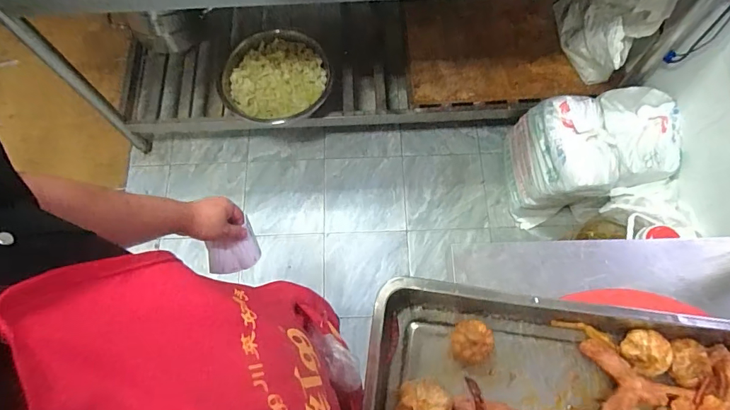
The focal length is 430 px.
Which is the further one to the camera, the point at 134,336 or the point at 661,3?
the point at 661,3

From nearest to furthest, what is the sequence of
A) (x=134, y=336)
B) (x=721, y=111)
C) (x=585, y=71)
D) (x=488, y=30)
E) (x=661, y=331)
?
(x=134, y=336)
(x=661, y=331)
(x=721, y=111)
(x=585, y=71)
(x=488, y=30)

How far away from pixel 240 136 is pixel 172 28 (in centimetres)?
43.7

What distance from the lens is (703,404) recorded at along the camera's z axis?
0.471m

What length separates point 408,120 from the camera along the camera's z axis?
5.050 ft

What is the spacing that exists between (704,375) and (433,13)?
5.134ft

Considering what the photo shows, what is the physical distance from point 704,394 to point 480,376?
238 millimetres

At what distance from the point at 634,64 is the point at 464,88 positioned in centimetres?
51.9

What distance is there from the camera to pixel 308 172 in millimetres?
1646

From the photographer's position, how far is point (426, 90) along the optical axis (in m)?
1.574

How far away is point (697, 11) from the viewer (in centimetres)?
110.9

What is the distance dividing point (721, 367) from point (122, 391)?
582mm

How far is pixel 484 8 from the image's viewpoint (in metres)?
1.668

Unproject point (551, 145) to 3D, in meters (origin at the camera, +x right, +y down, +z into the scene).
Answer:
(0.545, -0.175, 1.266)

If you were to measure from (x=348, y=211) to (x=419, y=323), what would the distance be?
1.069 m

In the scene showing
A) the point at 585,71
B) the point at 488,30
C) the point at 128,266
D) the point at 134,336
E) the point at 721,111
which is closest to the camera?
the point at 134,336

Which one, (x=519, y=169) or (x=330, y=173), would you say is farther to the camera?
(x=330, y=173)

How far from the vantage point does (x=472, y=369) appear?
1.732ft

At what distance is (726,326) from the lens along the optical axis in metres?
0.491

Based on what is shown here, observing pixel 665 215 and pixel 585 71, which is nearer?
pixel 665 215

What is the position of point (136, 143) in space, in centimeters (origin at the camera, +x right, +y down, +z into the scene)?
(-85.0, -23.0, 160.7)

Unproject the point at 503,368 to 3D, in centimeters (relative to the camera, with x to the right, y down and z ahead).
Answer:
(17.0, 20.1, 53.1)

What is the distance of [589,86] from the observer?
1.489 metres
